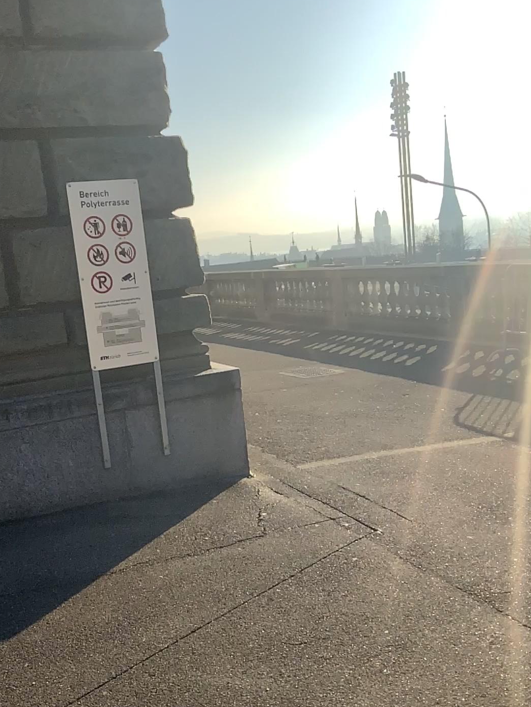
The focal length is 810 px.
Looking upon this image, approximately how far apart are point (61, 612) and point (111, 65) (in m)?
3.17

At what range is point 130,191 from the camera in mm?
4771

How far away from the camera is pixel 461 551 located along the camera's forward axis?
390cm

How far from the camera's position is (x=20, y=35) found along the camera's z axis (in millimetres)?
4643

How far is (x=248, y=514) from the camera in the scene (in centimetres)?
457

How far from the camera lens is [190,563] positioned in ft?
12.8

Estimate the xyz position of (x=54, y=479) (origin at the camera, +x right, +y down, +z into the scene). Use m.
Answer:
(-1.27, 0.76, 4.79)

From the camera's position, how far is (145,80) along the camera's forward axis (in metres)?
4.95

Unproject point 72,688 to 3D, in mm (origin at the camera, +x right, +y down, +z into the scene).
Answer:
(-683, 1192, 2837)

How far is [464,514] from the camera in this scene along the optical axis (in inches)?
175

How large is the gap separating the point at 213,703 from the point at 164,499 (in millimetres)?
2253

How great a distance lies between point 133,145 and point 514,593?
3328mm

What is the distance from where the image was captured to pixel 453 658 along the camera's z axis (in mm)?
2908

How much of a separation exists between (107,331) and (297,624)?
2.28 m

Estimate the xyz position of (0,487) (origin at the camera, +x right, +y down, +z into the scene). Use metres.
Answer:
(-1.53, 0.78, 4.62)

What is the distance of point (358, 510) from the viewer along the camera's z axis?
4573mm

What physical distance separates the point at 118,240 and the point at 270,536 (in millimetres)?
1948
